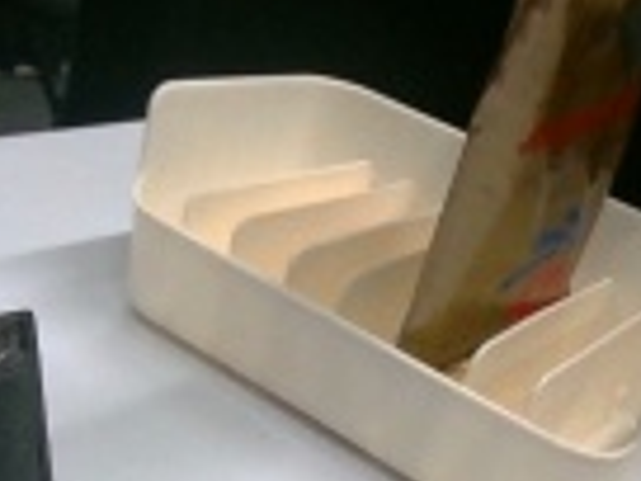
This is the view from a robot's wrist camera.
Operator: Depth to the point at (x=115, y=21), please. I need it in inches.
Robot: 66 inches
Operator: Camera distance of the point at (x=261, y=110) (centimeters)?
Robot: 47 centimeters
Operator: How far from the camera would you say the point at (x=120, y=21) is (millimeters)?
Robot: 1668 millimeters
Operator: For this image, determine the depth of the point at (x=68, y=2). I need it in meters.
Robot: 1.75 meters
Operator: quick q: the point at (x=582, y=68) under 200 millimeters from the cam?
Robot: nope
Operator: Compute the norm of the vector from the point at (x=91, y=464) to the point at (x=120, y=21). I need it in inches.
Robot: 56 inches
